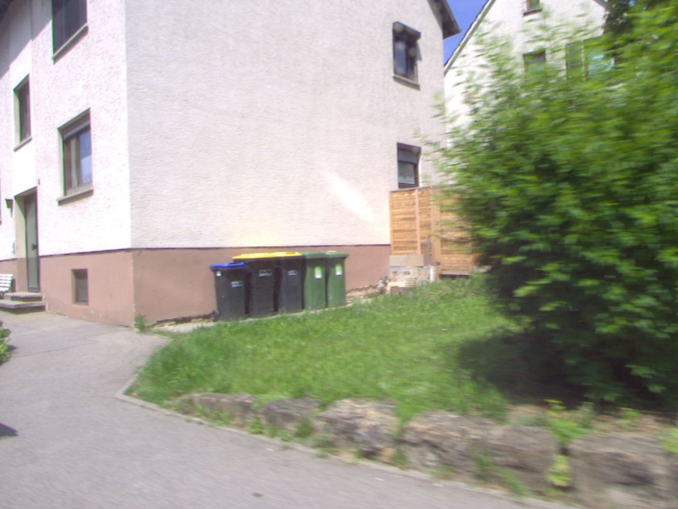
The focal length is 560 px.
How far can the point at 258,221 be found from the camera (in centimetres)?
1054

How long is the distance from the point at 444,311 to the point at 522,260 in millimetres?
5270

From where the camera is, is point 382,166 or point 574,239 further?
point 382,166

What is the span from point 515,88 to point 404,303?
23.0 feet

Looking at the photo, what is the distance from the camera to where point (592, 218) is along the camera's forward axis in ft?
10.5

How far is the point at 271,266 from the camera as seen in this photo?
388 inches

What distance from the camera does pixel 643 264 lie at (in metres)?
3.28

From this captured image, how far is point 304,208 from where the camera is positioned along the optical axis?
11383 mm

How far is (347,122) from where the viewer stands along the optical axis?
484 inches

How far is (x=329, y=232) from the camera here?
11837 mm

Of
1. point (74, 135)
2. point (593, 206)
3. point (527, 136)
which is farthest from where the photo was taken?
point (74, 135)

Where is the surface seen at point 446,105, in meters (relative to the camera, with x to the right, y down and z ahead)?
(0.71, -0.94, 3.61)

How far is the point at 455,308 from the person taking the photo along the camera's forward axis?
9105 mm

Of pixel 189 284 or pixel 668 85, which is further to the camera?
pixel 189 284

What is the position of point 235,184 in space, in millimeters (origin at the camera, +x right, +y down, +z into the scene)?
(-1816, -1206, 10197)

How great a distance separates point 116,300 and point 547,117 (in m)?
7.98

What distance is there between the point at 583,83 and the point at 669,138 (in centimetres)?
65

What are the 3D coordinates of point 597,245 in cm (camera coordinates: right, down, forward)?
(157, -6, 328)

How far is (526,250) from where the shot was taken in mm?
3633

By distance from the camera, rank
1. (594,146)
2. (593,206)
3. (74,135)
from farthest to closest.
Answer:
(74,135) > (593,206) > (594,146)

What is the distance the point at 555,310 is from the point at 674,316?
0.73 meters

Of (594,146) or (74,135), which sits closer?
(594,146)

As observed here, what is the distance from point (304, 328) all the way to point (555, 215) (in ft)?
15.0
